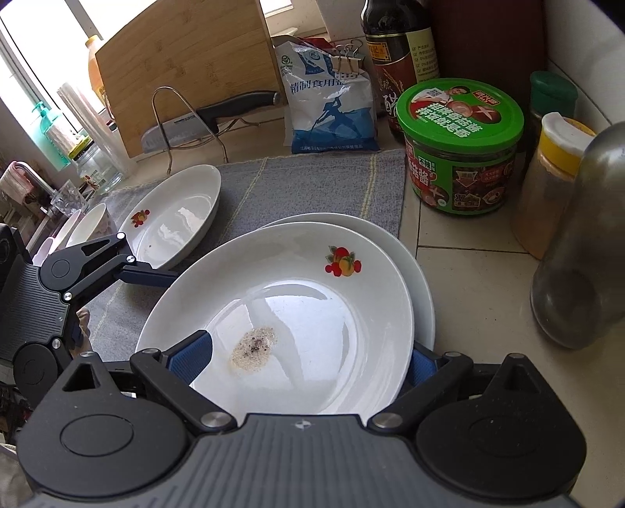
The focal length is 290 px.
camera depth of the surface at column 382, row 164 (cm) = 27.4
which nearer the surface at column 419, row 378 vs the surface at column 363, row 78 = surface at column 419, row 378
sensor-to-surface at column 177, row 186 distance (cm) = 37.3
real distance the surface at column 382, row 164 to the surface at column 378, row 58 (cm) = 11.0
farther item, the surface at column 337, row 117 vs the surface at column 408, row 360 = surface at column 337, row 117
